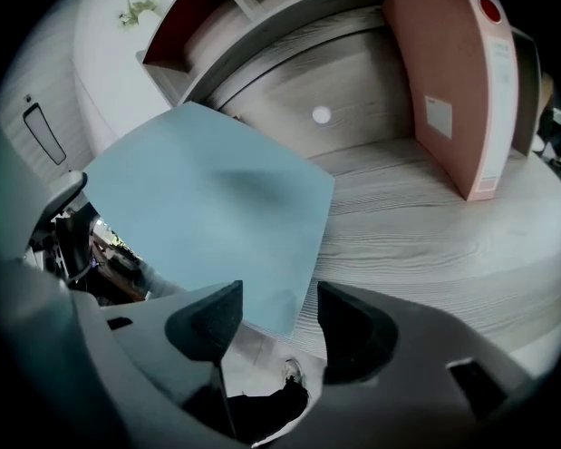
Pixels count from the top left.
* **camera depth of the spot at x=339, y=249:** 6.8 in
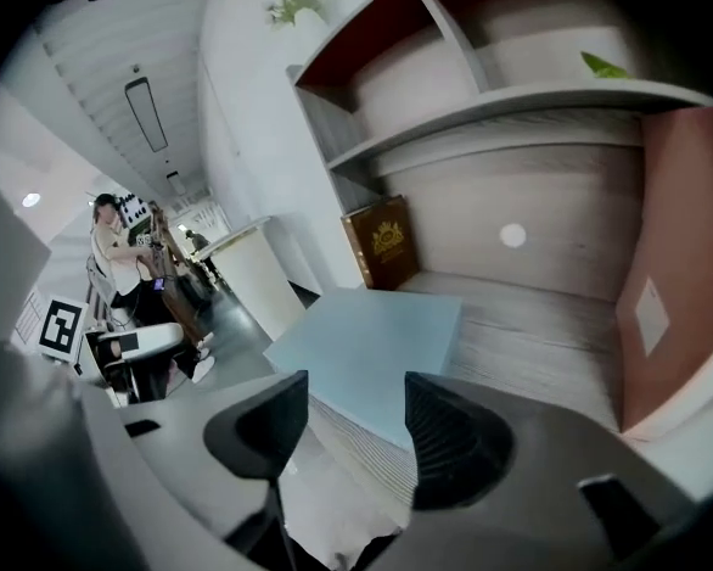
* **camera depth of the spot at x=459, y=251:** 15.5 in
